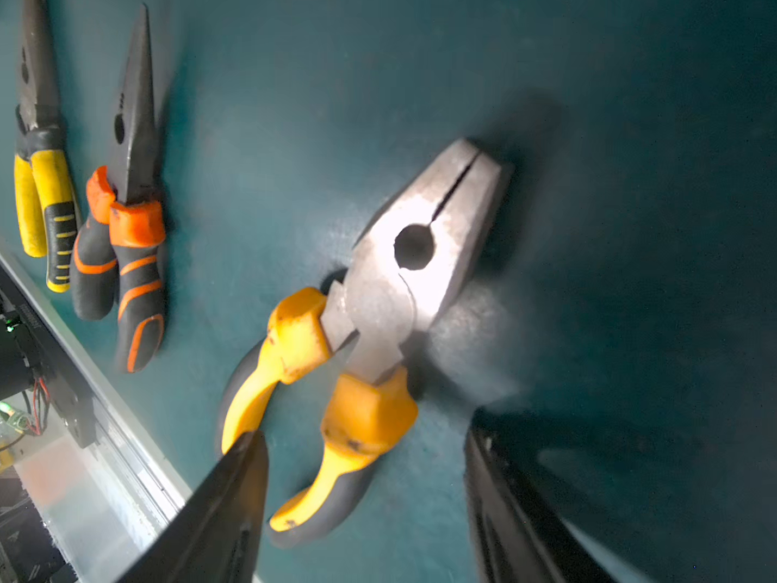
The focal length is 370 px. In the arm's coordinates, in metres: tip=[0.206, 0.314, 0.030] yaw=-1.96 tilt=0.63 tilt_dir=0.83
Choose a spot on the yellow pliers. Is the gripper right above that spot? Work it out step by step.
Yellow pliers: at (45, 200)
Going straight down, the gripper lands at: (357, 457)
Offset right in the picture ≈ -0.208 m
Offset up in the picture ≈ 0.046 m
Picture right, in the arm's axes = (cos(yaw), sin(yaw)) = (cos(-1.96), sin(-1.96)) = (-0.379, -0.925)
Picture up, in the arm's axes = (-sin(yaw), cos(yaw)) = (0.925, -0.379)
Move = offset right × picture right + offset up × picture up = -0.208 × (-0.379, -0.925) + 0.046 × (0.925, -0.379) = (0.121, 0.175) m
Goal = tip + move = (0.206, 0.314) + (0.121, 0.175) = (0.327, 0.489) m
Distance to move = √(0.121² + 0.175²) = 0.213 m
Lined up (within 0.02 m)? 0.213 ≥ 0.02, so no
